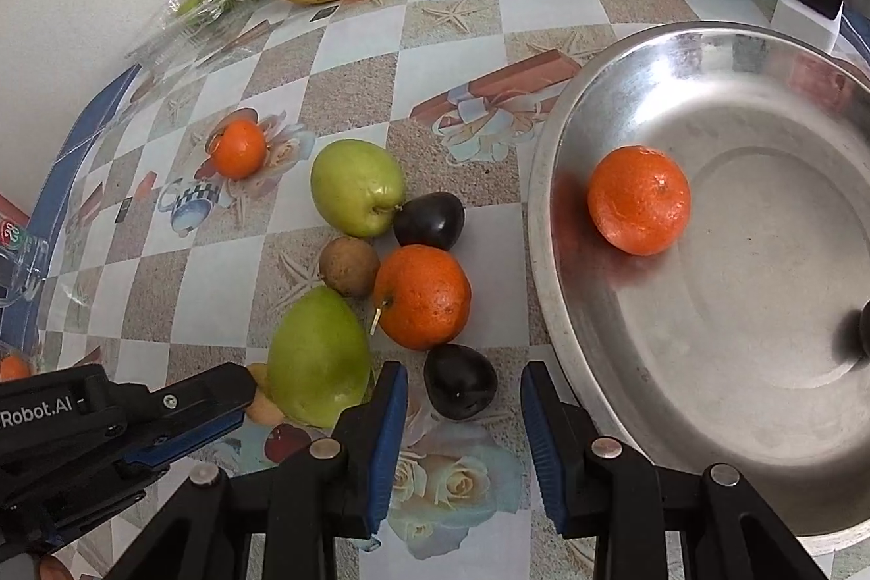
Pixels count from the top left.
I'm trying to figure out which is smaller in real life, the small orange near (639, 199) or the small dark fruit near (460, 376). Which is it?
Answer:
The small dark fruit
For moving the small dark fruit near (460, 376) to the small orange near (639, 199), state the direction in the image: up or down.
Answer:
Up
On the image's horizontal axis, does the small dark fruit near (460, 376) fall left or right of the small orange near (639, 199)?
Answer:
Left
